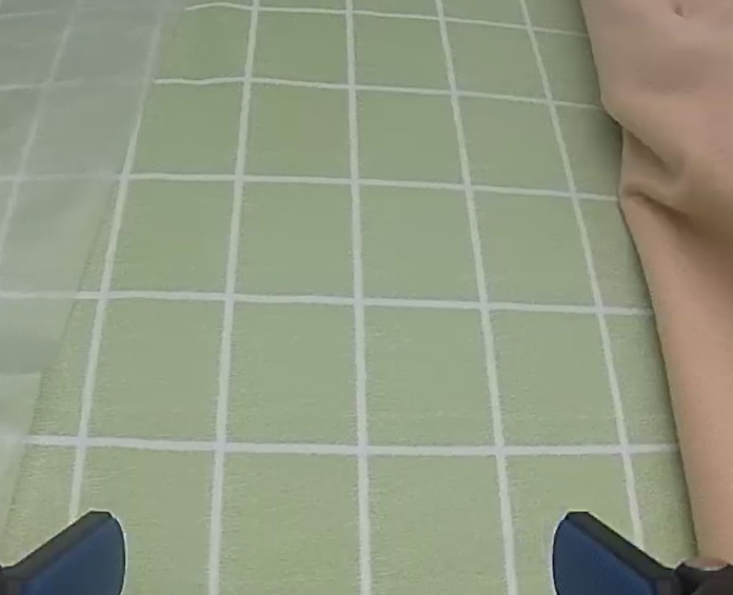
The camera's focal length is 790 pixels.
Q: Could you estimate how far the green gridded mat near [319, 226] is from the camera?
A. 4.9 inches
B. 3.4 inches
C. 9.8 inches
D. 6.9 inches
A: C
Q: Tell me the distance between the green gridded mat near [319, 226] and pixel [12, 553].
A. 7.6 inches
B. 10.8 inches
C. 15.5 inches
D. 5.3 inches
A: D
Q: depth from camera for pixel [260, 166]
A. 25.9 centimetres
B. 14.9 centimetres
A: A
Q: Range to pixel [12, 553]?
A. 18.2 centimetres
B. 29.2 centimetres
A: A
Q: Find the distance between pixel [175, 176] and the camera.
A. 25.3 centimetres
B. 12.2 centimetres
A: A
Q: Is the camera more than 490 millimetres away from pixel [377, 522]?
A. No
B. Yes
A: A
